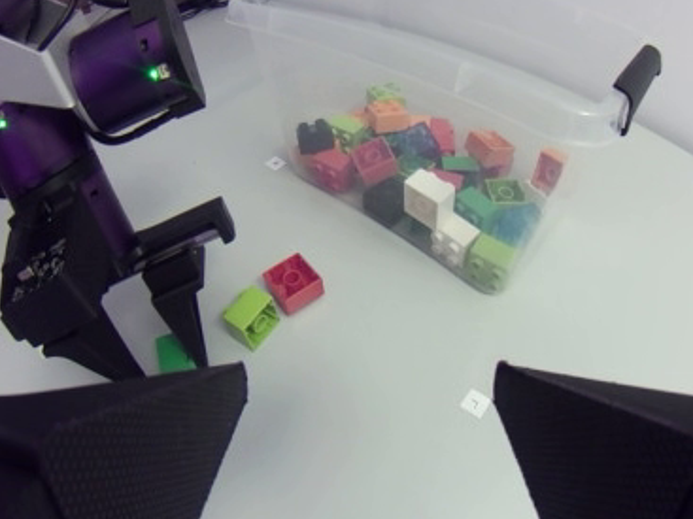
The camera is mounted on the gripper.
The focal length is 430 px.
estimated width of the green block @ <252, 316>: 4cm
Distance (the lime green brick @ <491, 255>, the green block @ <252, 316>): 16cm
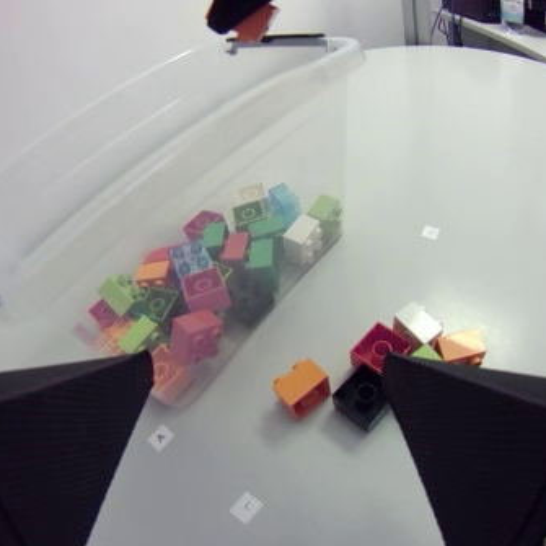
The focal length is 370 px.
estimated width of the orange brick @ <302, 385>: 3cm
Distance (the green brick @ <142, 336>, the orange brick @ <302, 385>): 10cm
